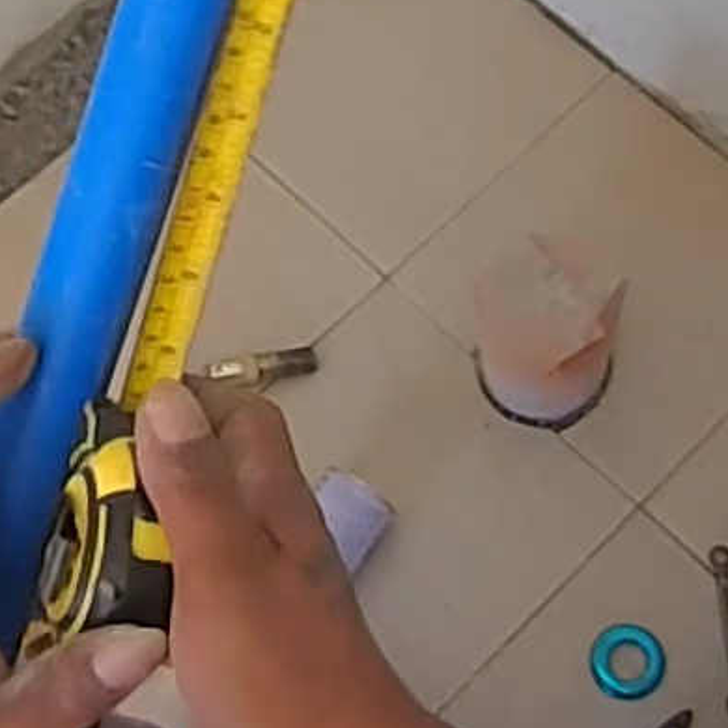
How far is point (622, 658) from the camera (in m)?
0.910
